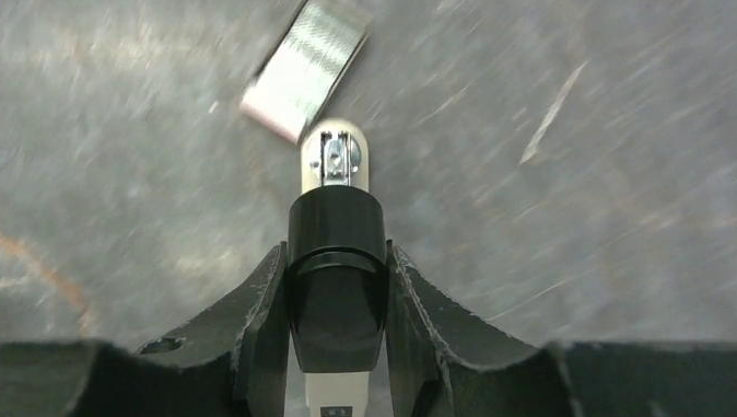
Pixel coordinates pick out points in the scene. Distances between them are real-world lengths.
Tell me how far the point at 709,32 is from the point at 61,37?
15.06 inches

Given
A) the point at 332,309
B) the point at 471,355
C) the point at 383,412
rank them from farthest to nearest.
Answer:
the point at 383,412 → the point at 332,309 → the point at 471,355

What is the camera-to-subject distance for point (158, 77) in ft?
0.815

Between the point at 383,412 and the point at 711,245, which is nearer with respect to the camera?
the point at 383,412

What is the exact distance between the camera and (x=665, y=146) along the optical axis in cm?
29.9

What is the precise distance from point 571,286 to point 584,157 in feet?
0.255

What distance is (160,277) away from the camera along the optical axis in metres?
0.249

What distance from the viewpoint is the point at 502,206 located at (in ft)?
0.922

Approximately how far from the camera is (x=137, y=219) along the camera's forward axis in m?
0.247

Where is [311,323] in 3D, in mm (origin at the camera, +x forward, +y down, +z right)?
(126, 31, -15)

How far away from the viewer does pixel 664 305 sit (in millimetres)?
299

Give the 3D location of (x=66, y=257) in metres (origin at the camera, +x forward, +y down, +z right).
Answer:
(0.241, 0.026, -0.160)

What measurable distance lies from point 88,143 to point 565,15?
11.17 inches

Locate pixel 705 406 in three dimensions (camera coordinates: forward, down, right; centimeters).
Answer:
(3.2, 1.3, 2.2)

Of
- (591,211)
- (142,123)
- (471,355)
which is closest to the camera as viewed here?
(471,355)

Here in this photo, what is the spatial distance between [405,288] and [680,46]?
0.966 ft

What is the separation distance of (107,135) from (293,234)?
171 millimetres

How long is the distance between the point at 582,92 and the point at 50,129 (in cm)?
30.2

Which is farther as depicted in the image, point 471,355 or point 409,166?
point 409,166

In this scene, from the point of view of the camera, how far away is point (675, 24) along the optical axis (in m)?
0.300

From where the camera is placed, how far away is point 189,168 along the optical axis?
0.251m

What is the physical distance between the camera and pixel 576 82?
0.948 feet

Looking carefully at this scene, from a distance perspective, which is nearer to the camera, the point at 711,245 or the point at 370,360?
the point at 370,360
